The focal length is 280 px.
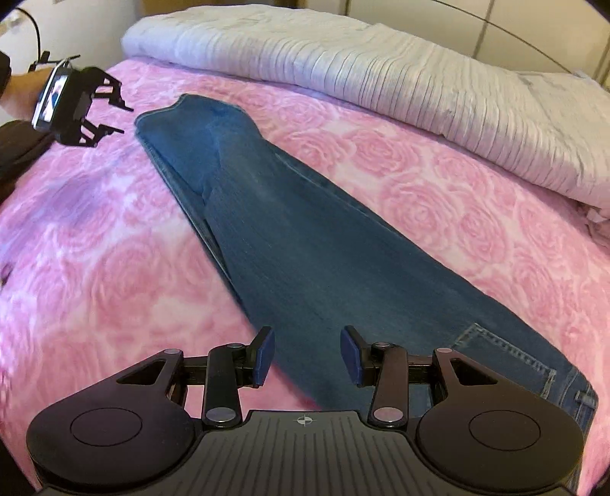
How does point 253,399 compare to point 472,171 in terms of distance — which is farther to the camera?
point 472,171

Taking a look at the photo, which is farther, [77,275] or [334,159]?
[334,159]

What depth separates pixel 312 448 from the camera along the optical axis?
1.78 inches

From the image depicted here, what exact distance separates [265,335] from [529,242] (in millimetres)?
432

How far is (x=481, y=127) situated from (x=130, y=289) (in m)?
0.563

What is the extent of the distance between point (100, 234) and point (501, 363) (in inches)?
19.09

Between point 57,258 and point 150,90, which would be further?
point 150,90

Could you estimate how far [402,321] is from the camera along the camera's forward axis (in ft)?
0.817

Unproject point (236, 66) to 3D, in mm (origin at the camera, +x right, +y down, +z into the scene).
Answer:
(-131, -425, 482)

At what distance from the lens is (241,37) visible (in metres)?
0.446

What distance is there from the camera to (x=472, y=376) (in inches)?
2.67

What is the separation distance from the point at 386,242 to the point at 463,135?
0.297 metres

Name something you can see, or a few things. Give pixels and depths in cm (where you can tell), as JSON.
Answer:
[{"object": "pink rose-patterned bedspread", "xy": [95, 248], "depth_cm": 27.3}, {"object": "dark garment", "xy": [16, 153]}, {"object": "folded white ribbed blanket", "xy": [381, 77], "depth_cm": 39.3}]

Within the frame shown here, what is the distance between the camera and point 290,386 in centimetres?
22.0

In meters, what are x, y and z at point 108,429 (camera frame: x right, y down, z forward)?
(-0.040, 0.035, 0.041)

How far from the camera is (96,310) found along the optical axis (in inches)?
9.24

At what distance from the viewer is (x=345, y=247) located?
286 mm

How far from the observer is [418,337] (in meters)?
0.241
